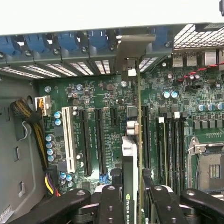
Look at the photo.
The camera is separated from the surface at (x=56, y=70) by 18.3 centimeters.
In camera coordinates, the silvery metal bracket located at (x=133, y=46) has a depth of 12.5 centimeters.
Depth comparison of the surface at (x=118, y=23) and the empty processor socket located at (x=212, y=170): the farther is the empty processor socket located at (x=212, y=170).
